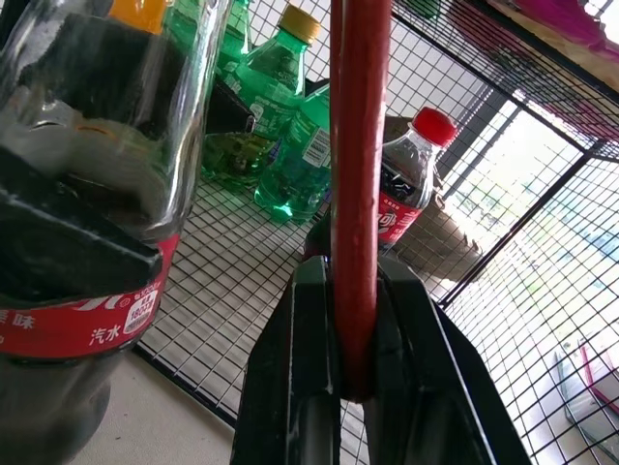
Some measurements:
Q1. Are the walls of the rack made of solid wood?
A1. No, they are made of black wire mesh.

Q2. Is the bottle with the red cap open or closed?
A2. Closed

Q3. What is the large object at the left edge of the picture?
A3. It is a clear plastic bottle of dark soda with a red label.

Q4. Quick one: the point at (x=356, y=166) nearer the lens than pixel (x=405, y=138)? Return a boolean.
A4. true

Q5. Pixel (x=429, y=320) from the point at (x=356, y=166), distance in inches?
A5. 1.2 inches

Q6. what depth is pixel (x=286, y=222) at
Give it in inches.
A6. 13.6 inches

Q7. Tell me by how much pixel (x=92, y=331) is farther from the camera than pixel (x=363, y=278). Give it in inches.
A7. 1.3 inches

